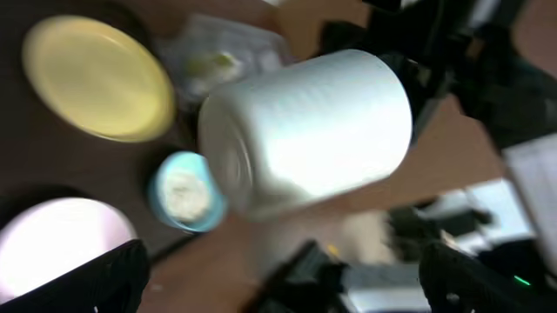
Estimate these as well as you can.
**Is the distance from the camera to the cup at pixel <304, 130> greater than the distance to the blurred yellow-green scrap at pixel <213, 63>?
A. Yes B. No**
B.

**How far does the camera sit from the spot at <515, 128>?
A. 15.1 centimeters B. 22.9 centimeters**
B.

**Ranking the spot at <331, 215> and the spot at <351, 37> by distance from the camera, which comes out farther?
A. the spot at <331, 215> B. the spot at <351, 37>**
A.

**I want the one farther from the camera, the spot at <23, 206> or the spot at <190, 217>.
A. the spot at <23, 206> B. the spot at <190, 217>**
B.

